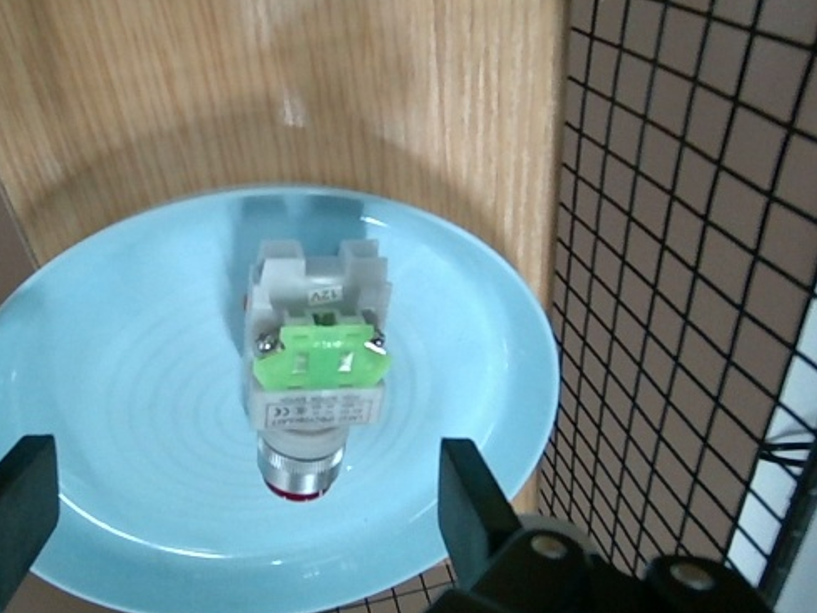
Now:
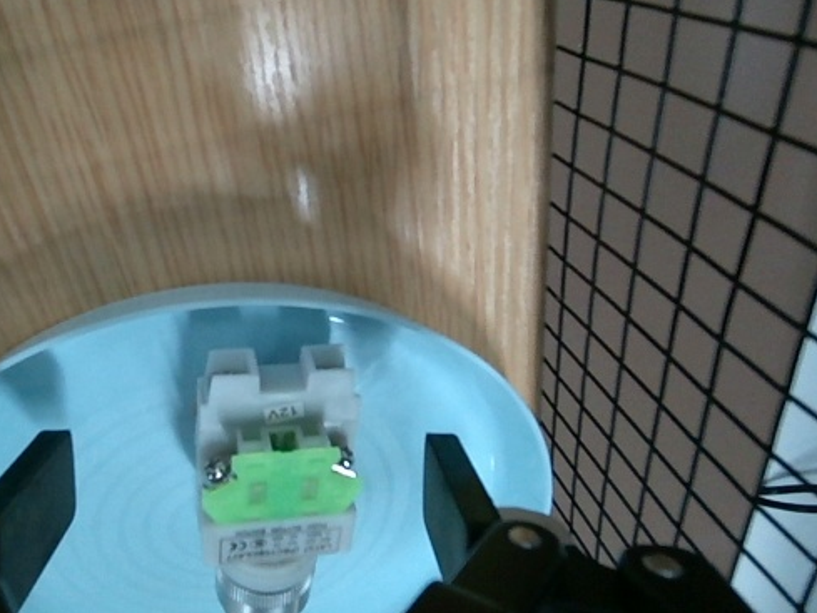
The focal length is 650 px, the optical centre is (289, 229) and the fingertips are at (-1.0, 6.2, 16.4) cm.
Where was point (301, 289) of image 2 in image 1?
[341, 191]
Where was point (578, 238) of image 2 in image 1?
[591, 151]
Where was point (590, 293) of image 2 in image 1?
[598, 200]
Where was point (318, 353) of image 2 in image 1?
[355, 247]
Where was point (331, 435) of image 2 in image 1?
[366, 315]
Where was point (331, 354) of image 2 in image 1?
[367, 248]
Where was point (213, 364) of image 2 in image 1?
[264, 252]
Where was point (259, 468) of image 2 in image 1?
[303, 339]
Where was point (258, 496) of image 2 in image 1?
[301, 366]
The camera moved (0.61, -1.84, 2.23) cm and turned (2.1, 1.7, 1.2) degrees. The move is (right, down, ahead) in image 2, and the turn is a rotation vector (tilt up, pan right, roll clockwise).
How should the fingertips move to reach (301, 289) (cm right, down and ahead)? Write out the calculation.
Match in image 1: (341, 191)
Lens distortion: small
Without the rotation = (341, 191) rotated by (-2.1, -1.7, -1.2) degrees = (321, 214)
Shift in y = 214 - 289 = -75 px
Pixels from centre = 214 - 229 = -15 px
Depth = (focal length * move down - pixels from centre * move ahead) / shift = (650 * (-1.84) - (-15) * 2.23) / (-75) = (-1196 - (-33.45)) / (-75) = -1162.55 / (-75) = 15.5 cm
Right of the camera = (x - centre x) * depth / focal length = (301 - 289) * 15.5 / 650 = 0.3 cm
Down from the camera = (y - centre y) * depth / focal length = (289 - 229) * 15.5 / 650 = 1.4 cm
Offset = (right, down, depth) - fingertips = (0.3, 1.4, 15.5) - (-1.0, 6.2, 16.4) = (1.3, -4.8, -0.9) cm
Between the fingers? no
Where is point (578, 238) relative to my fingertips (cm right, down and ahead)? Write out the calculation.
Match in image 1: (591, 151)
Lens distortion: small
Without the rotation = (591, 151) rotated by (-2.1, -1.7, -1.2) degrees = (565, 170)
Shift in y = 170 - 238 = -68 px
Pixels from centre = 170 - 229 = -59 px
Depth = (focal length * move down - pixels from centre * move ahead) / shift = (650 * (-1.84) - (-59) * 2.23) / (-68) = (-1196 - (-131.57)) / (-68) = -1064.43 / (-68) = 15.7 cm
Right of the camera = (x - centre x) * depth / focal length = (578 - 289) * 15.7 / 650 = 7.0 cm
Down from the camera = (y - centre y) * depth / focal length = (238 - 229) * 15.7 / 650 = 0.2 cm
Offset = (right, down, depth) - fingertips = (7.0, 0.2, 15.7) - (-1.0, 6.2, 16.4) = (8.0, -6.0, -0.7) cm
Between the fingers? no
